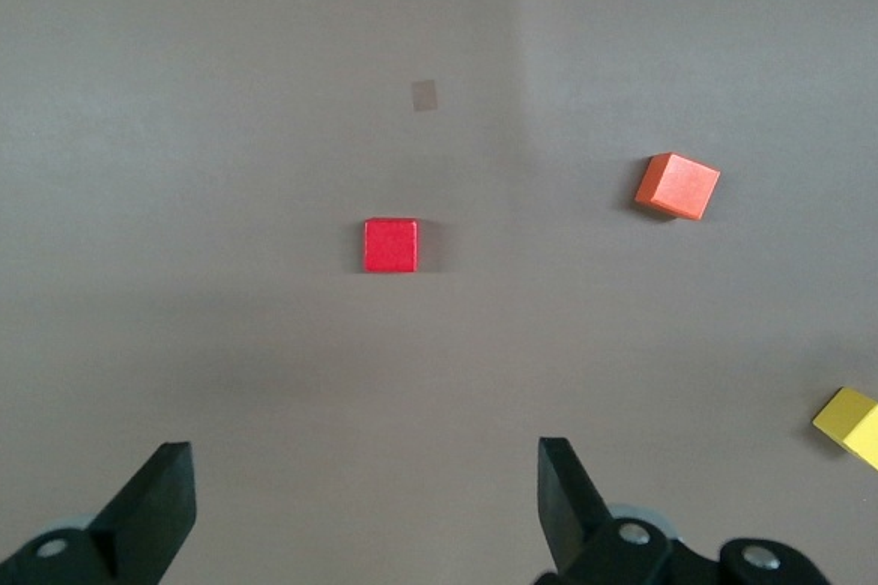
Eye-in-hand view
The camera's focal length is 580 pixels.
How far ahead, along the approach direction, is the red block at pixel (390, 238) from the gripper fingers? (in inches)
15.4
Does the ray from the fingers go within 2 inches of the red block at pixel (390, 238)?
Yes.
